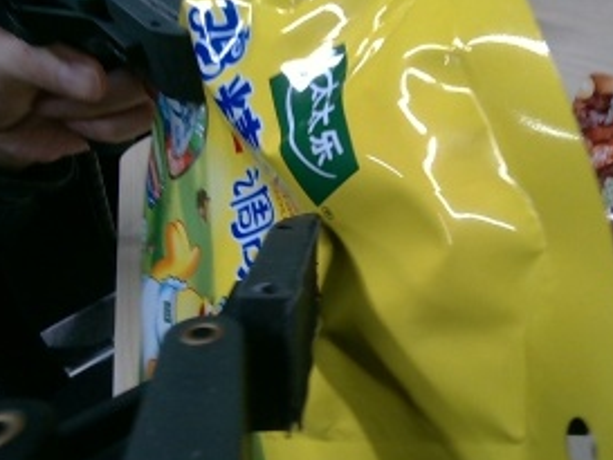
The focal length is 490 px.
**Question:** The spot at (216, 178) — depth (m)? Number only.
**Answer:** 0.159

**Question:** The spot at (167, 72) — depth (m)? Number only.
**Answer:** 0.157

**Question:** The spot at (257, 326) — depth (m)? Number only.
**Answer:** 0.073

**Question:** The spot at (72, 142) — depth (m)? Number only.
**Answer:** 0.257

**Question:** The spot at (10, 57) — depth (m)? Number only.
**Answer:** 0.198

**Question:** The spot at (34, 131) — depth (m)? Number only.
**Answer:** 0.245

